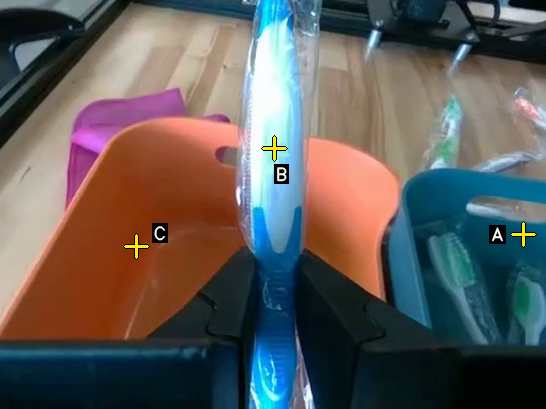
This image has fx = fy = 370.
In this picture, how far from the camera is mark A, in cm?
21.8 cm or so.
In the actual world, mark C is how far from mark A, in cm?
They're about 21.9 cm apart.
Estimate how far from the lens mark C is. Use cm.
Looks like 20.4 cm.
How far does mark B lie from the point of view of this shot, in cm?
The camera is 9.4 cm from mark B.
